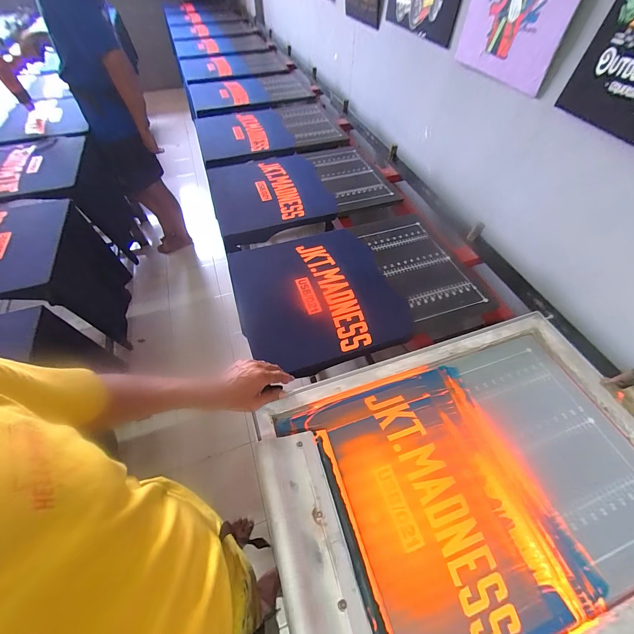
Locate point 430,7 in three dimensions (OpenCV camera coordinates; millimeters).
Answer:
(321, -876, 841)

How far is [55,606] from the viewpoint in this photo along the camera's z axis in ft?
0.572

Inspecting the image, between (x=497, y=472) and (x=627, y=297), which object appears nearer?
(x=497, y=472)

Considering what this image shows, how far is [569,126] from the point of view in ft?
2.098

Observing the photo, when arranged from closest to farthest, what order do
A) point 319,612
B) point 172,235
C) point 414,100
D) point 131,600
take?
point 131,600
point 319,612
point 414,100
point 172,235

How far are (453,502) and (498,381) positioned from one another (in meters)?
0.259

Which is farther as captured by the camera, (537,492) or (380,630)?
(537,492)

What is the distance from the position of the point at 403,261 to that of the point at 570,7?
1.824 feet

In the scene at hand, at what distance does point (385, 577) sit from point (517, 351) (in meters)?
0.495

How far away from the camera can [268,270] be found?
30.44 inches

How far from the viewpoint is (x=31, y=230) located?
967 mm

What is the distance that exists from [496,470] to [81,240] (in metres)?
1.338

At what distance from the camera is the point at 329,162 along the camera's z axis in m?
1.093

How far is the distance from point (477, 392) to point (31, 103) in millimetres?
1882

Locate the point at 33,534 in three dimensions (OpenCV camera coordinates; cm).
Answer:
(-17.5, 13.4, 18.3)

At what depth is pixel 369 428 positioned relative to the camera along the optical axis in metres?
0.549

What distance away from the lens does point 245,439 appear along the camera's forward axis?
1.270 metres

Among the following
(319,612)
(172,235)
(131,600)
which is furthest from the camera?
(172,235)

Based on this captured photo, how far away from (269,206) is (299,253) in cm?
25.2

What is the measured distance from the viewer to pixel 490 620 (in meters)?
0.397

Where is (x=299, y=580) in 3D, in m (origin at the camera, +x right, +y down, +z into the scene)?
(-0.023, 0.346, 0.390)

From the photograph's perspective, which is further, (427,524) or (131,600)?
(427,524)

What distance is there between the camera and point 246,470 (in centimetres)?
119.9
